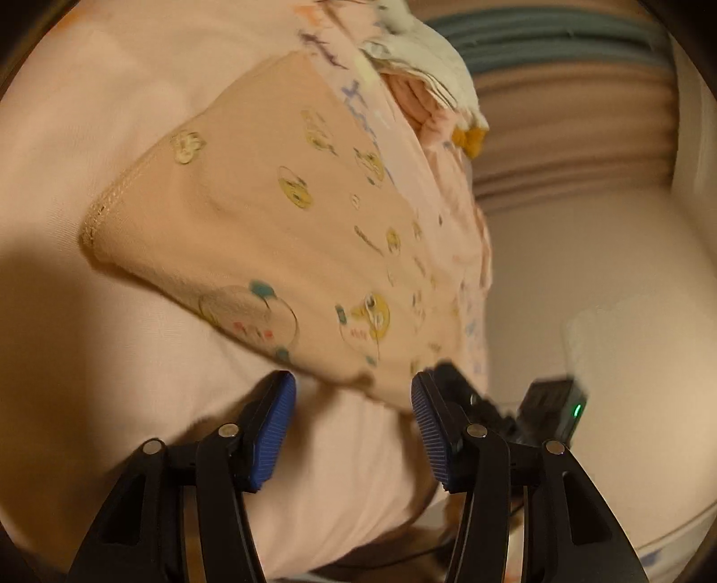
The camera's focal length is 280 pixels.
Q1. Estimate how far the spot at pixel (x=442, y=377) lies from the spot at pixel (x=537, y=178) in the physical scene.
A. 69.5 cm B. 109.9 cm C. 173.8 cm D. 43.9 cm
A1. C

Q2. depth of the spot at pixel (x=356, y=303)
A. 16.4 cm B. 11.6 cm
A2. A

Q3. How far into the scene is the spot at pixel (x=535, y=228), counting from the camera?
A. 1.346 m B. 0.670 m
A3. A

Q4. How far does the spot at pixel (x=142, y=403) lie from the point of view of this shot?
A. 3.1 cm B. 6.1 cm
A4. B

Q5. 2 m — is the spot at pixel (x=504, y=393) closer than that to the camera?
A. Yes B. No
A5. A

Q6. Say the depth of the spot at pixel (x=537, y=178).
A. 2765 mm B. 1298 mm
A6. B

